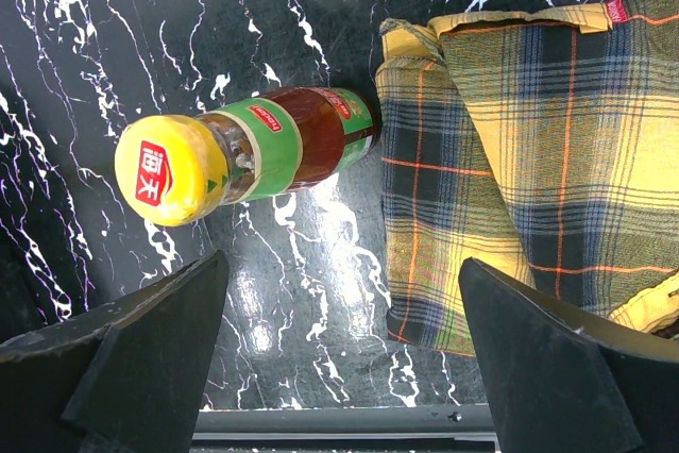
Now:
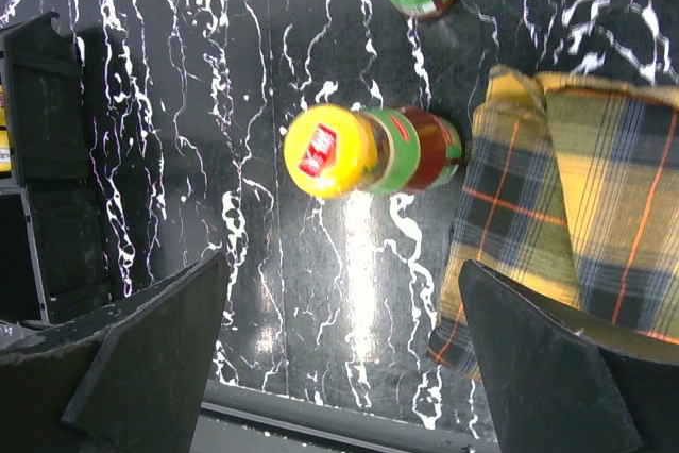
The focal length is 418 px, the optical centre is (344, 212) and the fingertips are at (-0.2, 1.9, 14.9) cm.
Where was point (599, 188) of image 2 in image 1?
[515, 130]
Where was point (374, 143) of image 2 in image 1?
[218, 148]
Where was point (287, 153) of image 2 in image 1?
[122, 183]
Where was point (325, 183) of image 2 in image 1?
[169, 209]
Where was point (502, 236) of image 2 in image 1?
[432, 201]
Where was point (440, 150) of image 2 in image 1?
[337, 128]
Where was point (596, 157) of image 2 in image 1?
[505, 97]
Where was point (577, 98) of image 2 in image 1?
[472, 37]
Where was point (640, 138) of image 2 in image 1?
[544, 67]
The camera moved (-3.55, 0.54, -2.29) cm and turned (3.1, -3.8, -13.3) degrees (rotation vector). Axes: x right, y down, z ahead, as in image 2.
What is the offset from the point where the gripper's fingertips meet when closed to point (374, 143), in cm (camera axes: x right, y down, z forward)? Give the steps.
Match in image 1: (218, 148)
Lens distortion: small
Without the rotation = (218, 148) rotated by (-3.1, 3.8, 13.3) degrees = (263, 148)
Parallax in x = 263 - 374 = -111 px
Pixels from centre = 263 - 344 = -81 px
Depth = (focal length * move right - pixels from centre * move ahead) / parallax = (418 * (-3.55) - (-81) * (-2.29)) / (-111) = (-1483.9 - 185.49) / (-111) = -1669.39 / (-111) = 15.0 cm
Right of the camera = (x - centre x) * depth / focal length = (374 - 344) * 15.0 / 418 = 1.1 cm
Down from the camera = (y - centre y) * depth / focal length = (143 - 212) * 15.0 / 418 = -2.5 cm
Offset = (right, down, depth) - fingertips = (1.1, -2.5, 15.0) - (-0.2, 1.9, 14.9) = (1.3, -4.4, 0.1) cm
Between the fingers? no
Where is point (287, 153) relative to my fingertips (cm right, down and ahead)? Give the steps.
Match in image 1: (122, 183)
Lens distortion: small
Without the rotation = (122, 183) rotated by (-3.1, 3.8, 13.3) degrees = (167, 161)
Parallax in x = 167 - 287 = -120 px
Pixels from centre = 167 - 344 = -177 px
Depth = (focal length * move right - pixels from centre * move ahead) / parallax = (418 * (-3.55) - (-177) * (-2.29)) / (-120) = (-1483.9 - 405.33) / (-120) = -1889.23 / (-120) = 15.7 cm
Right of the camera = (x - centre x) * depth / focal length = (287 - 344) * 15.7 / 418 = -2.1 cm
Down from the camera = (y - centre y) * depth / focal length = (153 - 212) * 15.7 / 418 = -2.2 cm
Offset = (right, down, depth) - fingertips = (-2.1, -2.2, 15.7) - (-0.2, 1.9, 14.9) = (-1.9, -4.1, 0.8) cm
Between the fingers? no
